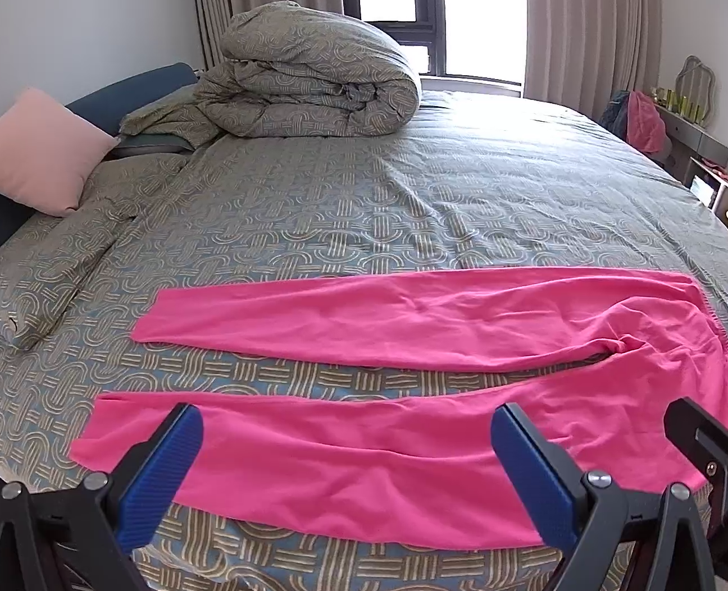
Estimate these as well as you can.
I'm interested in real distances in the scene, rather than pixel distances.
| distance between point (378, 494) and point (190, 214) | 61.2 centimetres. |
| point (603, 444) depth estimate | 23.3 centimetres. |
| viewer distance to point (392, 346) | 35.3 centimetres. |
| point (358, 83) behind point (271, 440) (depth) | 54.3 centimetres. |
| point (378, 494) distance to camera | 23.6 centimetres. |
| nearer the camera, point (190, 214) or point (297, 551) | Point (297, 551). |
